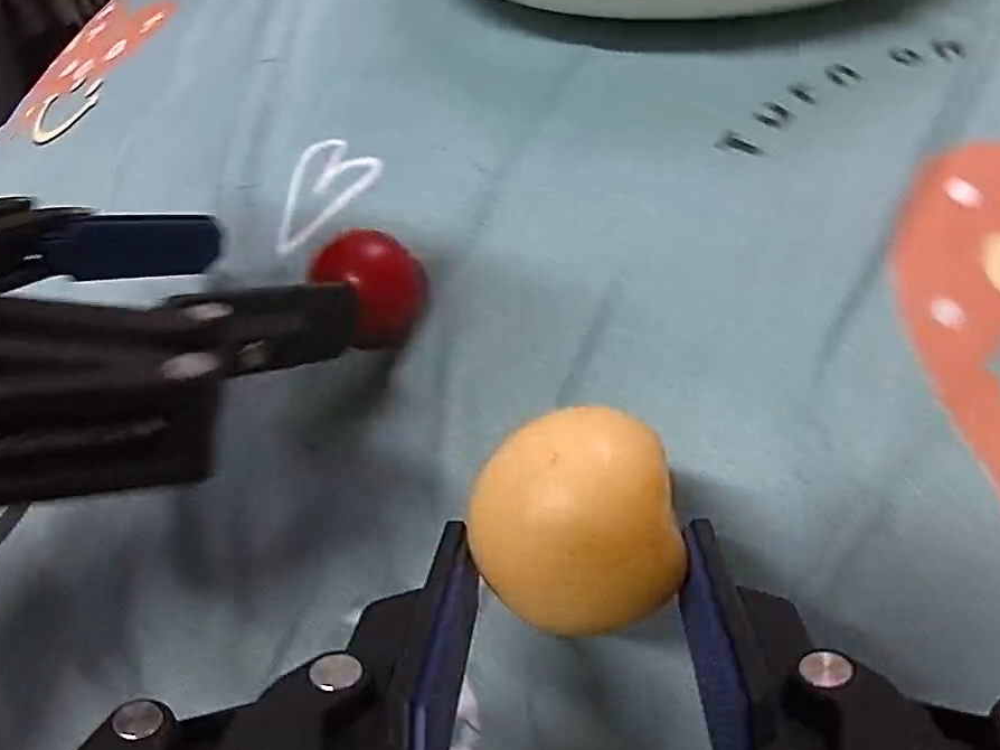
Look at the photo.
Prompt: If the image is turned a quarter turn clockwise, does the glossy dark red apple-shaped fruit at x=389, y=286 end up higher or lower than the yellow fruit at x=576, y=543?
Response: Higher

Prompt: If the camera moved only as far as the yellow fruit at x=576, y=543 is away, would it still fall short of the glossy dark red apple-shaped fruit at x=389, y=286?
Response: Yes

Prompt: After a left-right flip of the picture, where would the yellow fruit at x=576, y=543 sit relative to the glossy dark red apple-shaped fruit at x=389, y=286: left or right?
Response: Left

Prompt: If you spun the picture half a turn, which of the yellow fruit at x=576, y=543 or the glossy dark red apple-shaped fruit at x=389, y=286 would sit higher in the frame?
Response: The yellow fruit

